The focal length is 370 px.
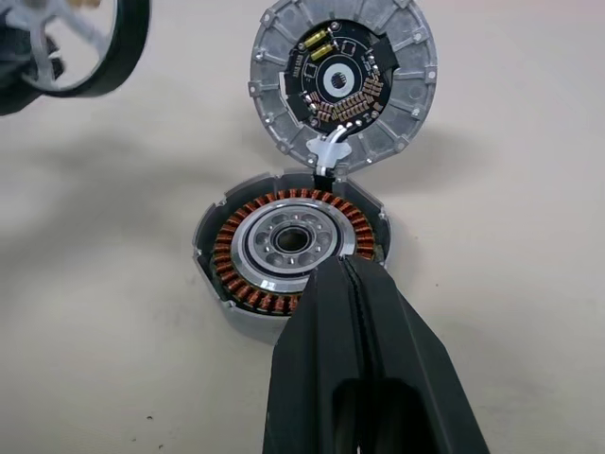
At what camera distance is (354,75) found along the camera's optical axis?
0.182 m

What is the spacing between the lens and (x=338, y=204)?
19.8cm

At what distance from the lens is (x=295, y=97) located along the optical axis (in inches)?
7.69

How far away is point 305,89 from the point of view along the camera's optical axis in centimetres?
19.3

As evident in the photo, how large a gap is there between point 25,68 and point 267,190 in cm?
11.8

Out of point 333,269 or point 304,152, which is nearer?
point 333,269

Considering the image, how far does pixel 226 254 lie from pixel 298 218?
4.0 cm

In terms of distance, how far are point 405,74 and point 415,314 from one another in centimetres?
13.4

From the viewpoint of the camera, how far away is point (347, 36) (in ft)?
0.576

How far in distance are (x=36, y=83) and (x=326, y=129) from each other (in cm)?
13.0

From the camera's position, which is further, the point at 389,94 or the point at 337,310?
the point at 389,94

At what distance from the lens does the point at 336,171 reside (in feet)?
0.656

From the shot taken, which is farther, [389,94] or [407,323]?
[389,94]

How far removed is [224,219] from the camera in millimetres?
196

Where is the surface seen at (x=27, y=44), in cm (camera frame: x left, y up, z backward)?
(10.4, 7.0, -14.2)

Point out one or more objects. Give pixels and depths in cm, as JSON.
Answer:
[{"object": "lid", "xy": [343, 81], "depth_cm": 18.6}, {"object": "motor housing", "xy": [291, 249], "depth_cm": 17.9}]

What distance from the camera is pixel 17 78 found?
0.485ft

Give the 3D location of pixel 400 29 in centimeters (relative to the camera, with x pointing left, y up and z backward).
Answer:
(-4.5, 8.8, -16.5)
